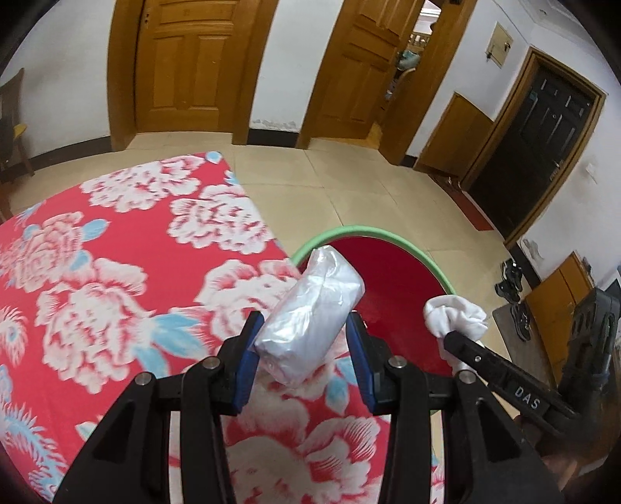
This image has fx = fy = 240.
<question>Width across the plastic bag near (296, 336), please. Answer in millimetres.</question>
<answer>Around 33 millimetres.</answer>
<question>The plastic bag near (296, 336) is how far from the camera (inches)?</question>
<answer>Around 3.9 inches.</answer>
